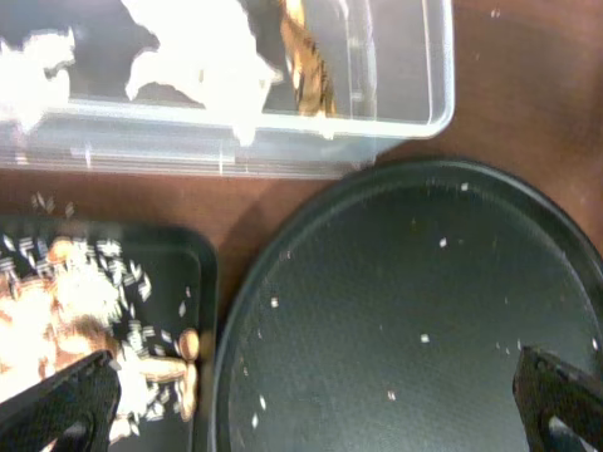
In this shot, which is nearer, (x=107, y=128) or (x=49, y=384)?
(x=49, y=384)

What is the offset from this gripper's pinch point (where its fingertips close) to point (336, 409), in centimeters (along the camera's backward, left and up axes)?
(-19.6, -2.2, -9.9)

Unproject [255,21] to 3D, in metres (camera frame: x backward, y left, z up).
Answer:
(-0.309, 0.034, 0.154)

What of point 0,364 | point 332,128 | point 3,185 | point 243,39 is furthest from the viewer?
point 243,39

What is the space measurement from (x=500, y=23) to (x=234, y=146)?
0.984 ft

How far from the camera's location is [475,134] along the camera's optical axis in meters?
0.36

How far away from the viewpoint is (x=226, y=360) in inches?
10.52

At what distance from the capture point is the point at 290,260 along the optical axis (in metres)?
0.30

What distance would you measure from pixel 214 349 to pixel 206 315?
0.02 m

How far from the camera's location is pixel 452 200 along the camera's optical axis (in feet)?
1.10

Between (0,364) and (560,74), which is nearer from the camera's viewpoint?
(0,364)

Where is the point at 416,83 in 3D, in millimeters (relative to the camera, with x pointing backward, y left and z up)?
(-235, -67, 83)

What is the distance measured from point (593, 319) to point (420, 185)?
0.680 feet

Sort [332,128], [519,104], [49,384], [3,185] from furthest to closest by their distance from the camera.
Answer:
1. [519,104]
2. [3,185]
3. [332,128]
4. [49,384]

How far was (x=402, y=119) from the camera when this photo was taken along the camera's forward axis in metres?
0.25

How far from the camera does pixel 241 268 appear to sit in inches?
11.55

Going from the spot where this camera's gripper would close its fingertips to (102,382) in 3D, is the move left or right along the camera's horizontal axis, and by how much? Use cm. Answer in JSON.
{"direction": "left", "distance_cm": 4.7}

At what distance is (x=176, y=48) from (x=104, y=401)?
254 mm

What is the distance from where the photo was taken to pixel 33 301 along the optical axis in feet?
0.83

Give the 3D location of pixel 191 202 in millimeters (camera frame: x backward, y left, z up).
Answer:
(-292, 77, 16)

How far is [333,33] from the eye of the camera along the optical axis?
0.33 metres

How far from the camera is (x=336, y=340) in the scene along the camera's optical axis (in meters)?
0.30

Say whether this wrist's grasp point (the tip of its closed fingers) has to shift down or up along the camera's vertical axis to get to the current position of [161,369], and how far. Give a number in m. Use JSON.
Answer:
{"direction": "down", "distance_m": 0.059}

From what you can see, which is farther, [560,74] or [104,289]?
[560,74]

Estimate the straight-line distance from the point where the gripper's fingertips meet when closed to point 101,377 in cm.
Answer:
4.7

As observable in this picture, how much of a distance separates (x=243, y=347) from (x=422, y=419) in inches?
5.89

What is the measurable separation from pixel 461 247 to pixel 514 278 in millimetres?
57
